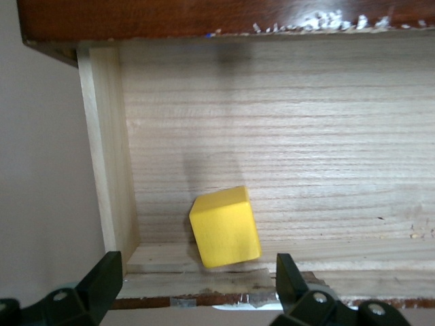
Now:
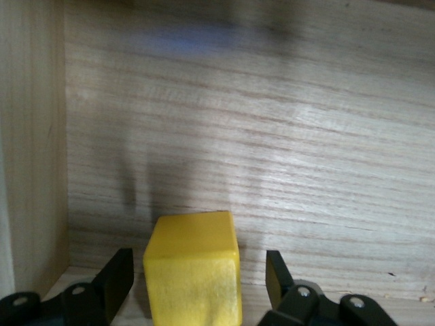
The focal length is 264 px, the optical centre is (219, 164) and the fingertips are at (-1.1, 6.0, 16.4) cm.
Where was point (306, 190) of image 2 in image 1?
[296, 162]
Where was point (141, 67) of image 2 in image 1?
[170, 99]
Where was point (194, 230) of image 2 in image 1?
[220, 198]
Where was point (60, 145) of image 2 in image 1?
[127, 157]
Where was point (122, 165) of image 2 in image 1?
[167, 165]
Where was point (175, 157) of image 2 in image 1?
[200, 153]
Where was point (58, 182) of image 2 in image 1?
[128, 182]
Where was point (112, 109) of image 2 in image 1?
[156, 128]
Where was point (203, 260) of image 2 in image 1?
[227, 210]
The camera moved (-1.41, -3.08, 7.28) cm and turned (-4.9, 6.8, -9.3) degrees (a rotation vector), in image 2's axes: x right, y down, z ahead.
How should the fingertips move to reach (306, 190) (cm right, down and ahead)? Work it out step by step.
Match in image 1: (296, 162)
Lens distortion: small
With the camera's turn undone = (296, 162) rotated by (4.9, -6.8, 9.3) degrees = (264, 149)
Parallax in x = 264 - 306 = -42 px
Pixels from centre = 264 - 219 = 45 px
Depth = (focal length * move right - pixels from centre * move ahead) / parallax = (264 * (-1.41) - 45 * 7.28) / (-42) = (-372.24 - 327.6) / (-42) = -699.84 / (-42) = 16.7 cm
Right of the camera = (x - centre x) * depth / focal length = (306 - 219) * 16.7 / 264 = 5.5 cm
Down from the camera = (y - centre y) * depth / focal length = (190 - 164) * 16.7 / 264 = 1.6 cm
Offset = (right, down, depth) - fingertips = (5.5, 1.6, 16.7) - (-1.1, 6.0, 16.4) = (6.6, -4.4, 0.3) cm
Between the fingers? no
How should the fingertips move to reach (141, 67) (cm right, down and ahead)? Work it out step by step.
Match in image 1: (170, 99)
Lens distortion: small
With the camera's turn undone = (170, 99) rotated by (4.9, -6.8, 9.3) degrees = (149, 62)
Parallax in x = 149 - 141 = 8 px, too small to triangulate
Depth by eye: about 15.0 cm
Right of the camera = (x - centre x) * depth / focal length = (141 - 219) * 15.0 / 264 = -4.4 cm
Down from the camera = (y - centre y) * depth / focal length = (67 - 164) * 15.0 / 264 = -5.5 cm
Offset = (right, down, depth) - fingertips = (-4.4, -5.5, 15.0) - (-1.1, 6.0, 16.4) = (-3.3, -11.5, -1.4) cm
Between the fingers? no
